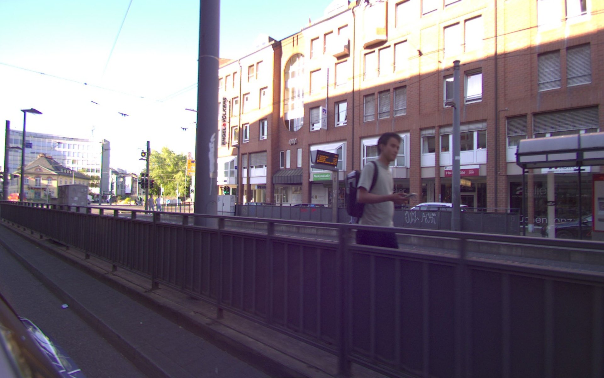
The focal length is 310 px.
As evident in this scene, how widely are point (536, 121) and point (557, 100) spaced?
131 cm

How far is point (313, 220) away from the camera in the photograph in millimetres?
16021

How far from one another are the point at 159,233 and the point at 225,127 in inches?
952

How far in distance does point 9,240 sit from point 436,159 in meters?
21.5

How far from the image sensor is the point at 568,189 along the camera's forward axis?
2129 centimetres

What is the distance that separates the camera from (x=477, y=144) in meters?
24.1

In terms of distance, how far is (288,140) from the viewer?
31.4 m

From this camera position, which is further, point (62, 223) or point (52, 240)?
point (52, 240)

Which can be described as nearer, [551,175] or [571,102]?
[551,175]

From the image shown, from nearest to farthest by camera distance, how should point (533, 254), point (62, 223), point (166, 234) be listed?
point (62, 223) < point (533, 254) < point (166, 234)

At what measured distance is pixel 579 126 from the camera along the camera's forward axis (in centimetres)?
1640

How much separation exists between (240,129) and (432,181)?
68.4ft

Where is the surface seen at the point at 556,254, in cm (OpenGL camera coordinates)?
(652, -162, -789)

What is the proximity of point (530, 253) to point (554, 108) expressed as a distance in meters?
12.9

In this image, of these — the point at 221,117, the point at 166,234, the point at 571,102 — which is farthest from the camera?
the point at 571,102

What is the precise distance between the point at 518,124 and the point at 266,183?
841 inches

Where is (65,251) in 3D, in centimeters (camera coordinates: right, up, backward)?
(-485, -130, -657)

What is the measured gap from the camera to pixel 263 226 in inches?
597

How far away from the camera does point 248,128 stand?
118ft

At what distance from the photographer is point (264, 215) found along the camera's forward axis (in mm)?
18488

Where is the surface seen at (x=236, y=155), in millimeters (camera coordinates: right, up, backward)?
(-6813, 3547, -35309)

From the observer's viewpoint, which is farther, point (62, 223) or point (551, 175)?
point (551, 175)

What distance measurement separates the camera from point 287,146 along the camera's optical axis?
103 feet
